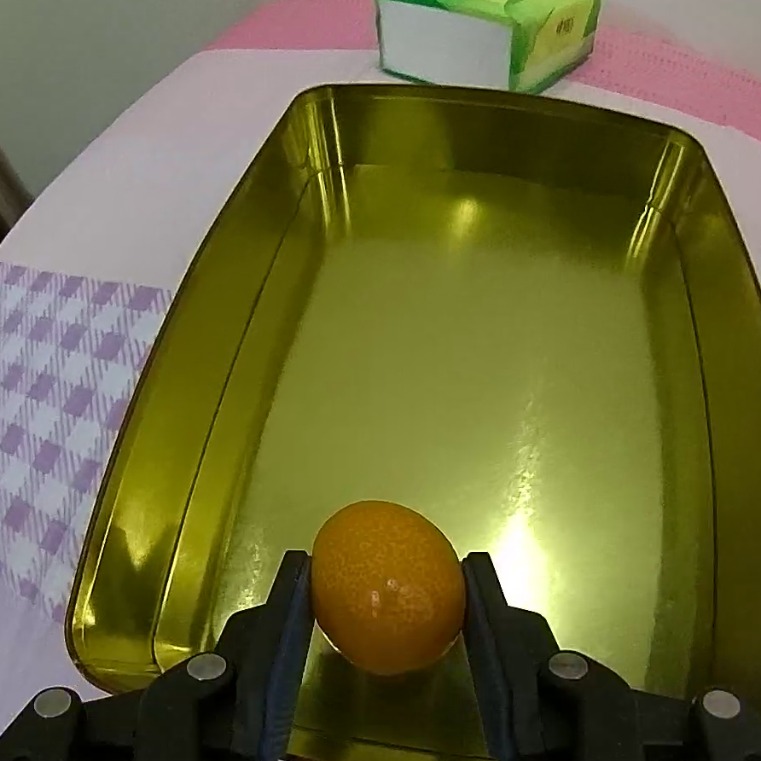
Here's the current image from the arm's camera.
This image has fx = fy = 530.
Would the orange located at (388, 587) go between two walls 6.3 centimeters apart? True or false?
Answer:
true
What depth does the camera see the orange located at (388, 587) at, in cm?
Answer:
Roughly 10.3 centimeters.
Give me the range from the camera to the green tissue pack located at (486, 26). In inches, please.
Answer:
It's 8.4 inches away.
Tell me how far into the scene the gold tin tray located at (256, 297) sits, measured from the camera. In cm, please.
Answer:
Maybe 19.2 centimeters.
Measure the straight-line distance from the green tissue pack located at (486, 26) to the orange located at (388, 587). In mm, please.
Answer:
The distance is about 275 millimeters.
